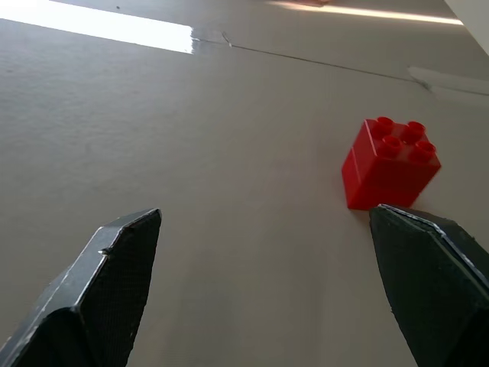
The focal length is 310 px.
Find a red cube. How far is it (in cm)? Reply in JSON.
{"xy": [390, 162], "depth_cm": 14.3}
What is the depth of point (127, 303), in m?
0.07
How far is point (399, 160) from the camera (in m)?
0.14
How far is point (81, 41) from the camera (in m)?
0.27
